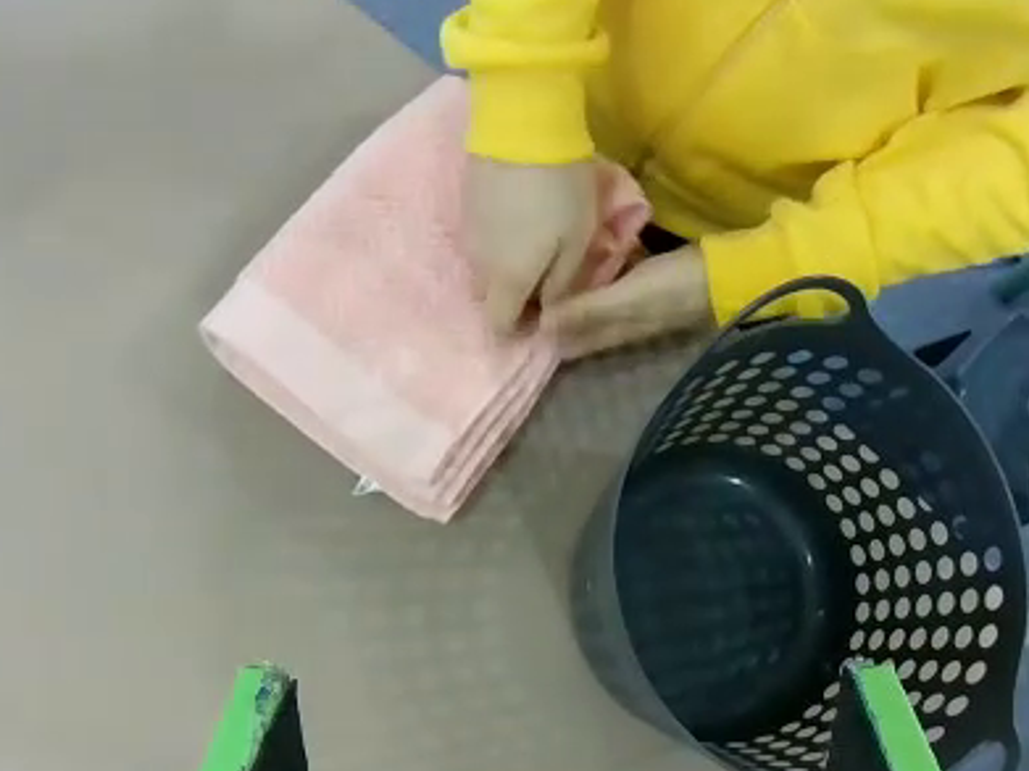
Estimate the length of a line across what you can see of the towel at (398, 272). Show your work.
Physical span: about 19.5 cm
Edges: (308, 200), (545, 389)
Span in the image = sqrt((545 - 308)^2 + (389 - 200)^2) = 303 px
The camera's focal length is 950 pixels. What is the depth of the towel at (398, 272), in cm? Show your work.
Depth = focal length * physical span / span in the image = 950 * 19.5 / 303 = 61.1 cm
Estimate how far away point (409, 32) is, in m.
1.706
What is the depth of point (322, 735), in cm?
57.9
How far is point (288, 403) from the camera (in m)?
0.572
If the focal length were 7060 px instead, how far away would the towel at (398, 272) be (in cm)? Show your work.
Depth = focal length * physical span / span in the image = 7060 * 19.5 / 303 = 454.4 cm
